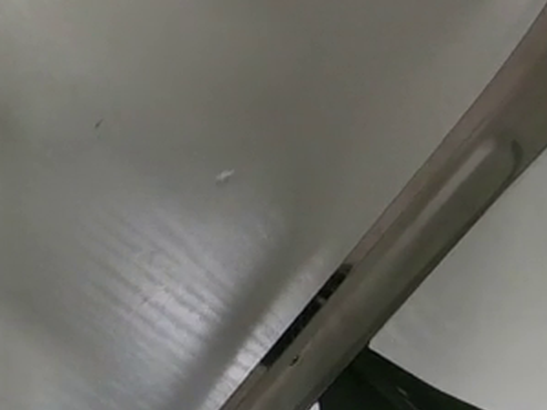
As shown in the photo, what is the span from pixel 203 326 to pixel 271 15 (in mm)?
64

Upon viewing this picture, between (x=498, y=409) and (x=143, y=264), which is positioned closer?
(x=143, y=264)

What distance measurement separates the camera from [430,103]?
5.10 inches

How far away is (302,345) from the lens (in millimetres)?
152

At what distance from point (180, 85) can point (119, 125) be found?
0.042ft

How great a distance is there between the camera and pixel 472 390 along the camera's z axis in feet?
0.536

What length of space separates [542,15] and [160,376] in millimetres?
98

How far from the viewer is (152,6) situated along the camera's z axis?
0.116 m

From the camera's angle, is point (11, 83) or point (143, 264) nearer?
point (11, 83)

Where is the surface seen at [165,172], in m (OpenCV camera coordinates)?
(-0.020, -0.006, 0.130)

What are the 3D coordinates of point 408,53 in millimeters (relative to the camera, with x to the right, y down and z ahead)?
(21, -24, 125)

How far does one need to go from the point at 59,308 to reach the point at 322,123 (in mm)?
64

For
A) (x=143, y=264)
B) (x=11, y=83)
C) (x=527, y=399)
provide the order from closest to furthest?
1. (x=11, y=83)
2. (x=143, y=264)
3. (x=527, y=399)

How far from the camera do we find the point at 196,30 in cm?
11.9

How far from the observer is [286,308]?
147 millimetres

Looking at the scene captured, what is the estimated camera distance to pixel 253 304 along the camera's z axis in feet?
0.479

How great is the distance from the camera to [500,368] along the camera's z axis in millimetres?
161

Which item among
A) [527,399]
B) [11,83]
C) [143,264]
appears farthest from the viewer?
[527,399]

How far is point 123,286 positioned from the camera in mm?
141

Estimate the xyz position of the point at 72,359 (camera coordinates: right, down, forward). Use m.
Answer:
(-0.043, 0.033, 0.148)

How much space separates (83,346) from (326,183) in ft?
0.200

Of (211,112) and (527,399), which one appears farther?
(527,399)

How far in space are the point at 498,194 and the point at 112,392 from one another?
8.8cm
